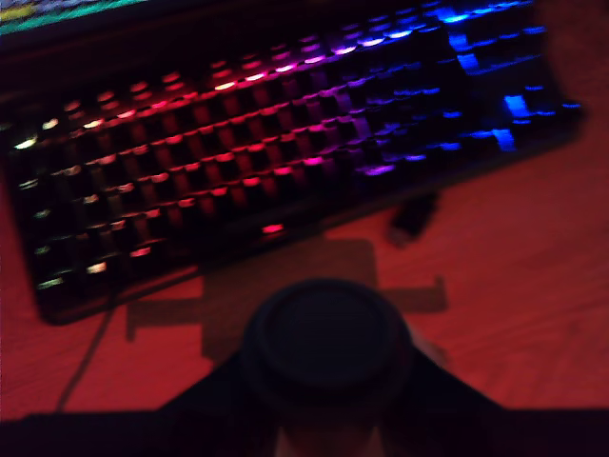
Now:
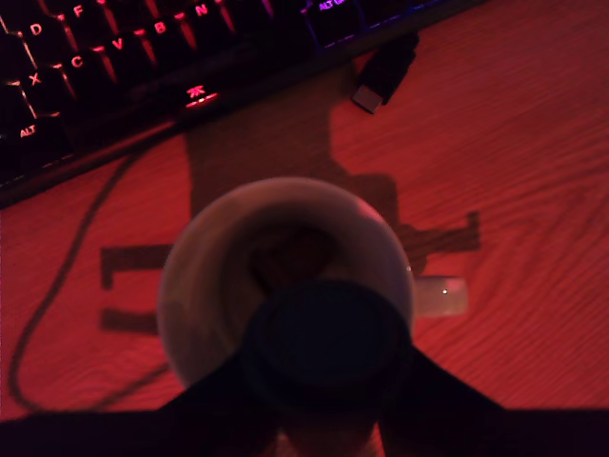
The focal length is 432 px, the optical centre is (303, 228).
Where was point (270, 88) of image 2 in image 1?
[325, 227]
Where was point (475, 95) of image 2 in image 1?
[485, 238]
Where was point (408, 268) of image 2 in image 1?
hidden
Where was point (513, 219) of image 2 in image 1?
[522, 343]
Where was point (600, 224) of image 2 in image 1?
[597, 351]
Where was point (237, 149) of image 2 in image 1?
[293, 271]
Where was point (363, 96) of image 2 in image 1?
[396, 235]
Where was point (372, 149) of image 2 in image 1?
[402, 277]
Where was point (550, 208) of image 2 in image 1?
[553, 336]
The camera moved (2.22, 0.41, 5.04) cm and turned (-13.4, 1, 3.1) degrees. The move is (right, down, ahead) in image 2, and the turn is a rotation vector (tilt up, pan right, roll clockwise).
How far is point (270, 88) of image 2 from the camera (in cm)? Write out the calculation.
In image 1: (325, 227)
Lens distortion: small
With the camera's turn undone = (325, 227) rotated by (13.4, -1, -3.1) degrees = (315, 123)
Shift in x = 315 - 270 = 45 px
Pixels from centre = 315 - 303 = 12 px
Depth = (focal length × move right - pixels from centre × move ahead) / shift = (432 × 2.22 - 12 × 5.04) / 45 = (959.04 - 60.48) / 45 = 898.56 / 45 = 20.0 cm
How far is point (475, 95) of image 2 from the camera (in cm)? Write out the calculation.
In image 1: (485, 238)
Lens distortion: small
With the camera's turn undone = (485, 238) rotated by (13.4, -1, -3.1) degrees = (478, 126)
Shift in y = 126 - 95 = 31 px
Pixels from centre = 126 - 228 = -102 px
Depth = (focal length × move down - pixels from centre × move ahead) / shift = (432 × 0.41 - (-102) × 5.04) / 31 = (177.12 - (-514.08)) / 31 = 691.2 / 31 = 22.3 cm
